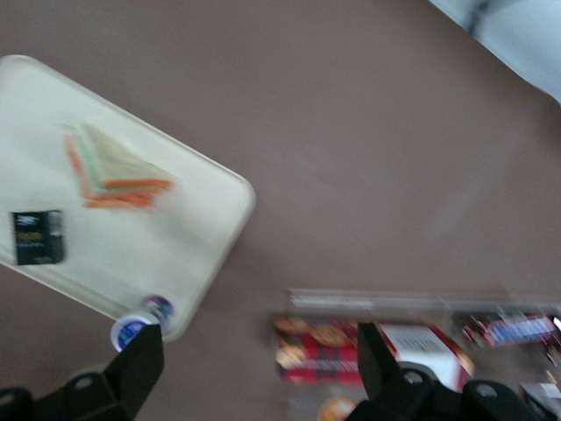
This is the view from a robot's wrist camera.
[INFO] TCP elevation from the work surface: 33.5 cm.
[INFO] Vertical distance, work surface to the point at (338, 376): 10.9 cm.
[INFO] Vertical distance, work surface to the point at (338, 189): 0.0 cm.
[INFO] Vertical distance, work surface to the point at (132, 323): 7.8 cm.
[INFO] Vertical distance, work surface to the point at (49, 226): 2.0 cm.
